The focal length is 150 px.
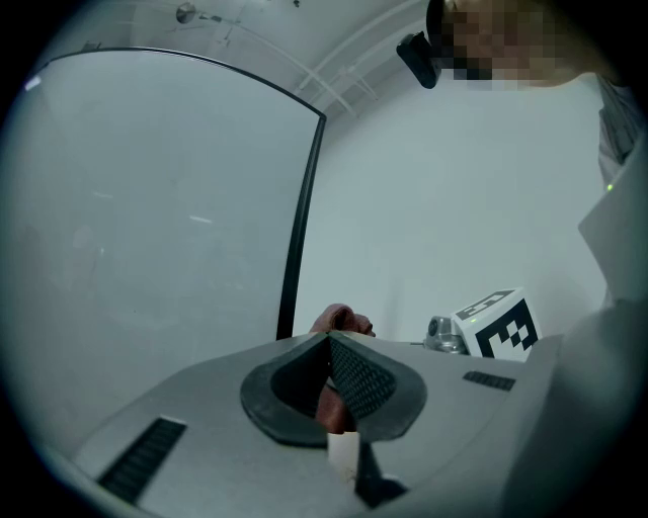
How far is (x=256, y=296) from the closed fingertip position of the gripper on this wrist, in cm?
10.7

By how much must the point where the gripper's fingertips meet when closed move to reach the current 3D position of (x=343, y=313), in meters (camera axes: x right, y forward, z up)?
(0.008, 0.025, 0.002)

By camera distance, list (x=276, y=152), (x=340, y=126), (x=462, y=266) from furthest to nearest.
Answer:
(x=340, y=126) → (x=462, y=266) → (x=276, y=152)

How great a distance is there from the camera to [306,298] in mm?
980

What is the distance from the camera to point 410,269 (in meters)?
0.553

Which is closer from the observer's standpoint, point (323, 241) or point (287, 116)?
point (287, 116)

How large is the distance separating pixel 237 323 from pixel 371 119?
1.583 metres

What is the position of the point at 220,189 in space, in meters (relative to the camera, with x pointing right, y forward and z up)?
(-0.134, 0.161, 0.085)

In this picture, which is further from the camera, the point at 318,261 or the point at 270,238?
the point at 318,261

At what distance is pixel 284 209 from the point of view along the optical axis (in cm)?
20.7

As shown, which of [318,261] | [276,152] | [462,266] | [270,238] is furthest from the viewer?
[318,261]

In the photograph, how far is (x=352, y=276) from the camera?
0.756m

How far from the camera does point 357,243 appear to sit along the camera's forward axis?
31.19 inches

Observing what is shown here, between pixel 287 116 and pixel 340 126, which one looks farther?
pixel 340 126

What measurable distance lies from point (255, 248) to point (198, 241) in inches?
2.62

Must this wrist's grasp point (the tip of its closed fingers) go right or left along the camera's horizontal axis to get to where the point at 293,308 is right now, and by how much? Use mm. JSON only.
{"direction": "left", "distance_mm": 51}

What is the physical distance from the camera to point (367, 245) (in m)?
0.744

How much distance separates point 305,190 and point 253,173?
0.271 ft

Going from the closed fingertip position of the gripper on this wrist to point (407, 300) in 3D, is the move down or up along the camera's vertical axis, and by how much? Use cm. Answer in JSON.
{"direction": "down", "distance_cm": 11.3}

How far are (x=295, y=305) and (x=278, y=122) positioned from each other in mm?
327

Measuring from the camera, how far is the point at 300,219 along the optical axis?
217mm

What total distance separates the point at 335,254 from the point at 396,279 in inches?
15.78

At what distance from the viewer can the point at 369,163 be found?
89.3 centimetres

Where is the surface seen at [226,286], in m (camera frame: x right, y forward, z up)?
(-0.112, 0.151, -0.033)

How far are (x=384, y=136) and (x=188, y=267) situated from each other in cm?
123.8

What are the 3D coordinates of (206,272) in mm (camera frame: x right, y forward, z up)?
(-132, 141, -17)

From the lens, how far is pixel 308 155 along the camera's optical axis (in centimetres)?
25.4
